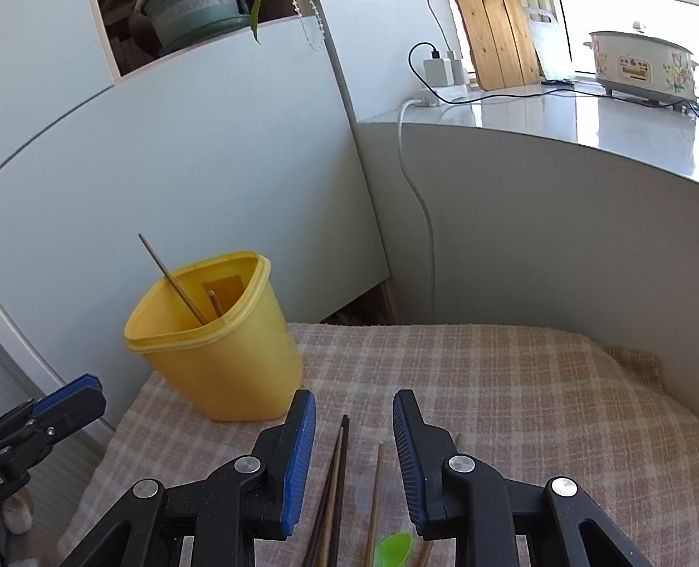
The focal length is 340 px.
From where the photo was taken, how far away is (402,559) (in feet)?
0.609

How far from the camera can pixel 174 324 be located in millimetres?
340

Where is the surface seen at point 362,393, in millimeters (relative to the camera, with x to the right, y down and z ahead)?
(13, 107, 326)

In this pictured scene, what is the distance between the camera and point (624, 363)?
0.280 m

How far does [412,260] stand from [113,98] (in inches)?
21.21

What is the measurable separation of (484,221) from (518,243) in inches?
2.07

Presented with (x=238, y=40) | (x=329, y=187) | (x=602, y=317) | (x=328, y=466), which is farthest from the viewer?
(x=329, y=187)

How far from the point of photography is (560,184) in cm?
28.5

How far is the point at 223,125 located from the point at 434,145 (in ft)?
0.941

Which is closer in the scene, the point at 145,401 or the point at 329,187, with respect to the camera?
the point at 145,401

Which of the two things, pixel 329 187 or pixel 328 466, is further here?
pixel 329 187

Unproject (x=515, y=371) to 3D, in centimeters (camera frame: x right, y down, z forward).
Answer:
(15.9, 8.3, 29.5)

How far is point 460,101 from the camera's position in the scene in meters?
0.517

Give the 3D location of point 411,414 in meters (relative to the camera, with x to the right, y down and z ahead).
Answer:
(0.019, 0.041, 0.101)

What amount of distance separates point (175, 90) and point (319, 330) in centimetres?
37.8

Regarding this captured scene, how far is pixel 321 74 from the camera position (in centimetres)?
46.5

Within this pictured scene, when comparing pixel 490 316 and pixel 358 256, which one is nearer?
pixel 490 316

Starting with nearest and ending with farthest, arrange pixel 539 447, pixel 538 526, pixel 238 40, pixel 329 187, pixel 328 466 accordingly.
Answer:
pixel 538 526 → pixel 539 447 → pixel 328 466 → pixel 238 40 → pixel 329 187

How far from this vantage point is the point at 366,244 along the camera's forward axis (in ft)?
2.115

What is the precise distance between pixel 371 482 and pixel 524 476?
126mm

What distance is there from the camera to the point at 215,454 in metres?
0.303

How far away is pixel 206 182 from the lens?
17.49 inches

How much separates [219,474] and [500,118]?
445mm
